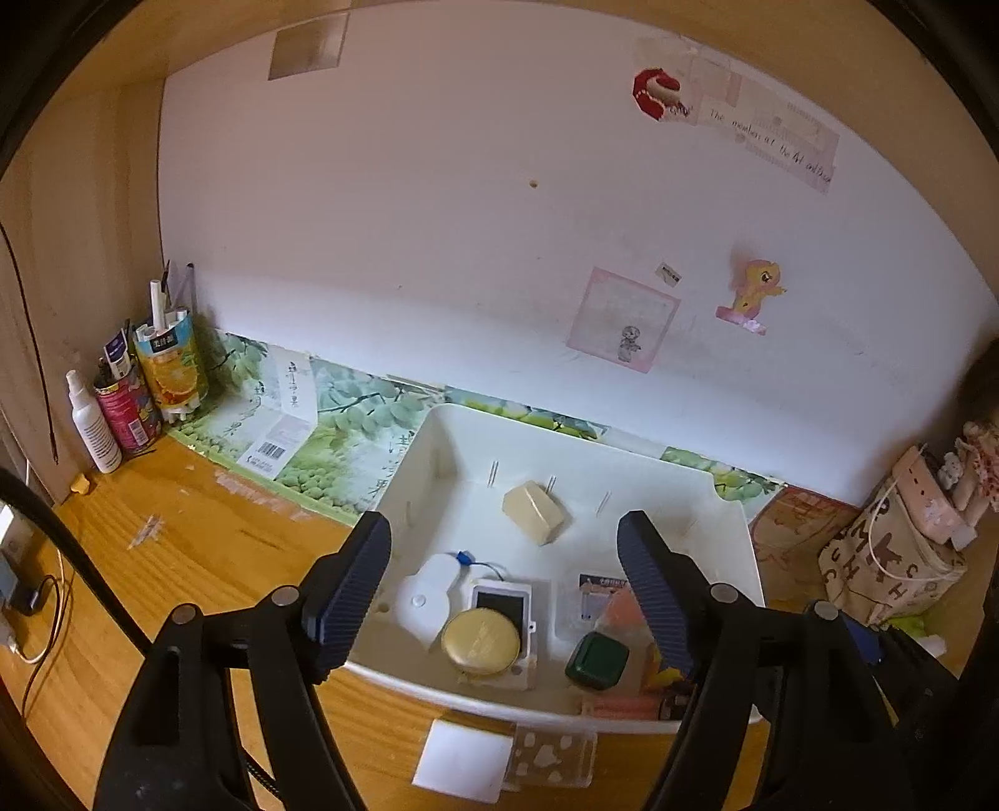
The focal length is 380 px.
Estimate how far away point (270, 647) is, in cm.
5.6
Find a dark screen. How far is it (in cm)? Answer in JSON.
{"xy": [499, 602], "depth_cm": 28.0}
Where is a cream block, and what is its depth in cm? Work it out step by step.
Position in the image: (537, 511)
Opposite edges: (513, 487), (558, 535)
Size in pixels = sqrt((558 - 513)**2 + (535 - 487)**2) = 66 px
Physical size ~ 6.2 cm
Distance = focal length * physical size / size in pixels = 380 * 6.2 / 66 = 35.7 cm
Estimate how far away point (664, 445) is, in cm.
34.5
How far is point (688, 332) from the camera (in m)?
0.28
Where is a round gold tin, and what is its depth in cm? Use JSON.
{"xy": [481, 639], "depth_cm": 23.7}
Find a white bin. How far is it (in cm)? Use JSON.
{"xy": [437, 437], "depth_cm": 36.9}
